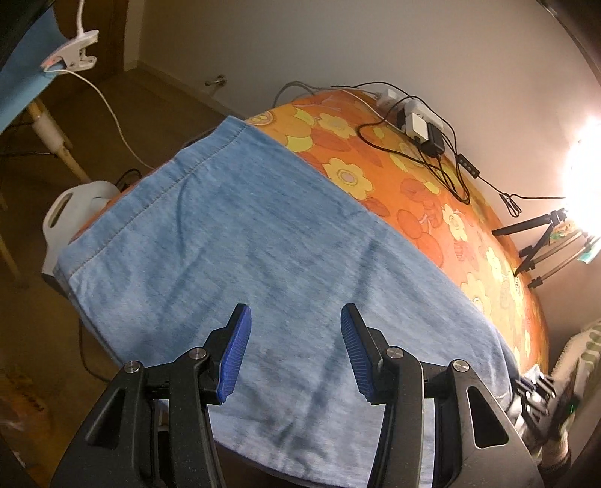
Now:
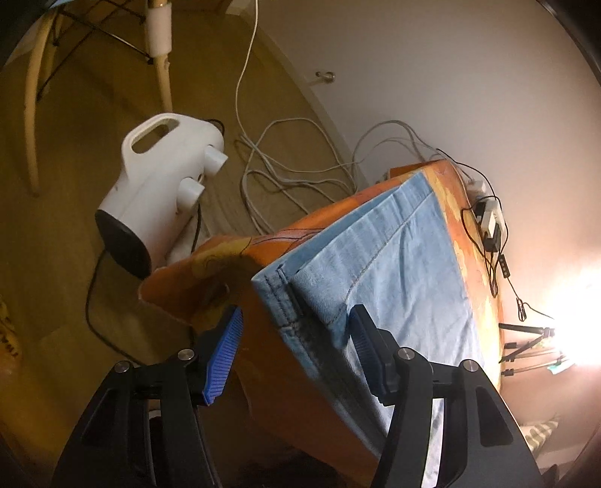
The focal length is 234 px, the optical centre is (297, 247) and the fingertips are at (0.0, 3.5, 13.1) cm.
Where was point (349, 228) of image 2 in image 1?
[107, 212]
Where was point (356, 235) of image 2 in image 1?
[112, 214]
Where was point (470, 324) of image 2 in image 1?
[385, 244]
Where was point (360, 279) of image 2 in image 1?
[109, 244]
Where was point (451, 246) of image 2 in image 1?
[309, 165]
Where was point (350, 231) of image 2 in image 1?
[107, 213]
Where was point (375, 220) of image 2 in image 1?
[139, 192]
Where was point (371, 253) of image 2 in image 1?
[124, 221]
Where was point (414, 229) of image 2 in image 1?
[206, 173]
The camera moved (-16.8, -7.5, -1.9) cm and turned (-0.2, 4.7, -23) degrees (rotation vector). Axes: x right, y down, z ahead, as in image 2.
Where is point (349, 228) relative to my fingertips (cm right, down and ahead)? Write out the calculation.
In image 1: (107, 212)
Lens distortion: too large to triangulate
Depth by eye ≈ 14.3 cm
Right of the camera = (x − centre x) × depth ÷ focal length = (349 − 297) × 14.3 ÷ 234 = 3.2 cm
Down from the camera = (y − centre y) × depth ÷ focal length = (228 − 247) × 14.3 ÷ 234 = -1.2 cm
From the fingertips = (right, down, depth) − fingertips = (3.2, -1.2, 14.3) − (0.0, 3.5, 13.1) = (3.2, -4.7, 1.2) cm
Between the fingers? no
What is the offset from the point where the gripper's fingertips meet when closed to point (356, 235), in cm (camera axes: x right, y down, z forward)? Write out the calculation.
In image 1: (112, 214)
Lens distortion: too large to triangulate
Depth by eye ≈ 14.4 cm
Right of the camera = (x − centre x) × depth ÷ focal length = (356 − 297) × 14.4 ÷ 234 = 3.6 cm
Down from the camera = (y − centre y) × depth ÷ focal length = (235 − 247) × 14.4 ÷ 234 = -0.7 cm
From the fingertips = (right, down, depth) − fingertips = (3.6, -0.7, 14.4) − (0.0, 3.5, 13.1) = (3.6, -4.2, 1.3) cm
Between the fingers? no
